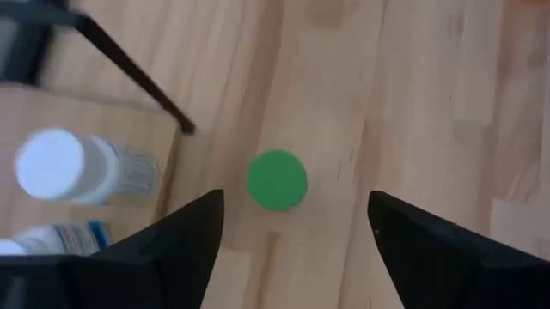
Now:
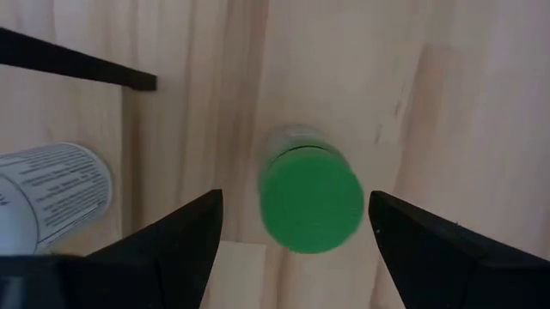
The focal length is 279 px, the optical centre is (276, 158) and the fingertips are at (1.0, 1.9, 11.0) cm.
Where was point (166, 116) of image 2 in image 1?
[195, 151]
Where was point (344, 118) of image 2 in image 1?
[315, 163]
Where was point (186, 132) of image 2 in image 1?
[206, 164]
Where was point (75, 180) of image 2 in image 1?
[143, 165]
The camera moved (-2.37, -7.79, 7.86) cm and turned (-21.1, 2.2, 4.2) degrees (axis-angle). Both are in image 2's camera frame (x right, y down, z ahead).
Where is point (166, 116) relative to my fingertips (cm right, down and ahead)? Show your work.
In image 1: (195, 151)
Lens distortion: small
Corrected for the turn = (195, 151) rotated by (21.1, -2.2, -4.2) degrees = (172, 49)
Parallax in y = 49 - 116 = -67 px
Pixels from centre = 49 - 158 = -109 px
Depth = (focal length · move down - pixels from centre · move ahead) / parallax = (279 · (-7.79) - (-109) · 7.86) / (-67) = (-2173.41 - (-856.74)) / (-67) = -1316.67 / (-67) = 19.7 cm
Right of the camera = (x - centre x) · depth / focal length = (166 - 276) · 19.7 / 279 = -7.8 cm
Down from the camera = (y - centre y) · depth / focal length = (116 - 158) · 19.7 / 279 = -3.0 cm
From the fingertips = (right, down, depth) - fingertips = (-7.8, -3.0, 19.7) - (1.0, 1.9, 11.0) = (-8.8, -4.9, 8.7) cm
Would the fingertips close on that exact spot? no
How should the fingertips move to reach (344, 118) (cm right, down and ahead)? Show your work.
In image 1: (315, 163)
Lens distortion: small
Corrected for the turn = (315, 163) rotated by (21.1, -2.2, -4.2) degrees = (303, 54)
Parallax in y = 54 - 118 = -64 px
Pixels from centre = 54 - 158 = -104 px
Depth = (focal length · move down - pixels from centre · move ahead) / parallax = (279 · (-7.79) - (-104) · 7.86) / (-64) = (-2173.41 - (-817.44)) / (-64) = -1355.97 / (-64) = 21.2 cm
Right of the camera = (x - centre x) · depth / focal length = (344 - 276) · 21.2 / 279 = 5.2 cm
Down from the camera = (y - centre y) · depth / focal length = (118 - 158) · 21.2 / 279 = -3.0 cm
From the fingertips = (right, down, depth) - fingertips = (5.2, -3.0, 21.2) - (1.0, 1.9, 11.0) = (4.2, -4.9, 10.2) cm
Would the fingertips close on that exact spot? no
